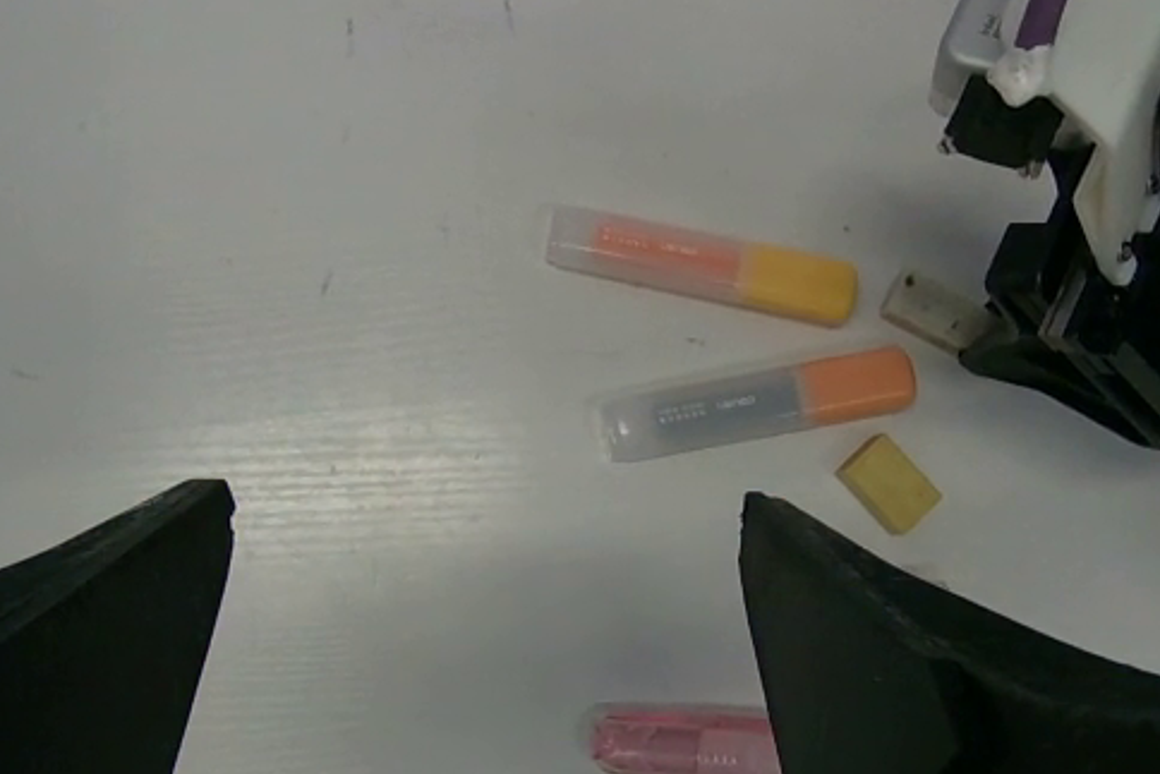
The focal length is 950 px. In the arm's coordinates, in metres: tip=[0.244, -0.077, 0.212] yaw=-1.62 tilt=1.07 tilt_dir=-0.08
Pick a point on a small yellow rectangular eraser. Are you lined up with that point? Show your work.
Small yellow rectangular eraser: pixel (892, 490)
Where the gripper would land if lowered vertically: (465, 548)
Offset right in the image ≈ 0.157 m
Offset up in the image ≈ 0.023 m
Image right, in the arm's axes = (cos(yaw), sin(yaw)) = (cos(-1.62), sin(-1.62)) = (-0.049, -0.999)
Image up, in the arm's axes = (-sin(yaw), cos(yaw)) = (0.999, -0.049)
Move = offset right × image right + offset up × image up = 0.157 × (-0.049, -0.999) + 0.023 × (0.999, -0.049) = (0.015, -0.158) m
Target = tip + move = (0.244, -0.077) + (0.015, -0.158) = (0.259, -0.235) m
Length of the move = √(0.015² + (-0.158)²) = 0.159 m
Lined up (within 0.02 m)? 0.159 ≥ 0.02, so no
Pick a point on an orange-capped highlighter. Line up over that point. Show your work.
Orange-capped highlighter: pixel (739, 274)
Where the gripper would land if lowered vertically: (465, 548)
Offset right in the image ≈ 0.099 m
Offset up in the image ≈ 0.102 m
Image right, in the arm's axes = (cos(yaw), sin(yaw)) = (cos(-1.62), sin(-1.62)) = (-0.049, -0.999)
Image up, in the arm's axes = (-sin(yaw), cos(yaw)) = (0.999, -0.049)
Move = offset right × image right + offset up × image up = 0.099 × (-0.049, -0.999) + 0.102 × (0.999, -0.049) = (0.097, -0.104) m
Target = tip + move = (0.244, -0.077) + (0.097, -0.104) = (0.341, -0.181) m
Length of the move = √(0.097² + (-0.104)²) = 0.142 m
Lined up already (within 0.02 m)? 0.142 ≥ 0.02, so no
